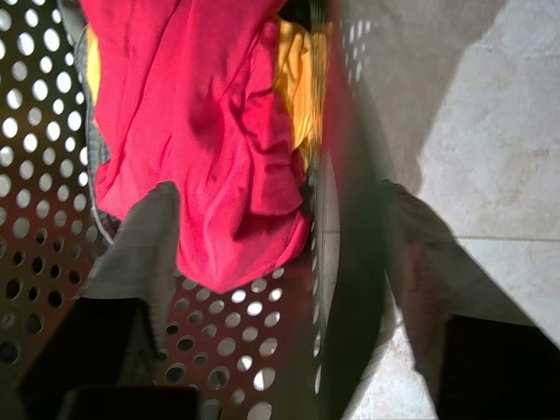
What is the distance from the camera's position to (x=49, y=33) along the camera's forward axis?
0.33 meters

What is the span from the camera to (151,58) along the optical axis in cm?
25.4

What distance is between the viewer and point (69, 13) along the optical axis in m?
0.34

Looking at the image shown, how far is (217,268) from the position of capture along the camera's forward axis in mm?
295

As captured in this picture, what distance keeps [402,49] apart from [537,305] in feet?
1.23

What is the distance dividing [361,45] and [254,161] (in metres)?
0.19

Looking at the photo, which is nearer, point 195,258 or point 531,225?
point 195,258

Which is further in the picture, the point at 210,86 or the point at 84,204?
the point at 84,204

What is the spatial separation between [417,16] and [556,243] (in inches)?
12.19

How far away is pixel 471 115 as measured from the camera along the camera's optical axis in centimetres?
42.0

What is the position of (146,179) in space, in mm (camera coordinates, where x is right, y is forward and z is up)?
(-100, 288, 23)

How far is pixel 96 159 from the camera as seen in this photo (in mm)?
387

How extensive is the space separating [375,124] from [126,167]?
0.859 feet

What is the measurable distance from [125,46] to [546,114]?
402 mm

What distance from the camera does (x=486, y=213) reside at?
1.547 ft

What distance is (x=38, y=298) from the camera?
0.32 metres

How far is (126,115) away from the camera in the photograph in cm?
26.7

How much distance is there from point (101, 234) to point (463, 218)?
1.362 ft

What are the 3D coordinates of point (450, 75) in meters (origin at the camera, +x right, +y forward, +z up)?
(0.168, 0.403, 0.134)

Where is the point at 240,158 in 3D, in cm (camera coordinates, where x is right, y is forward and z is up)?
(-2.9, 28.5, 3.7)
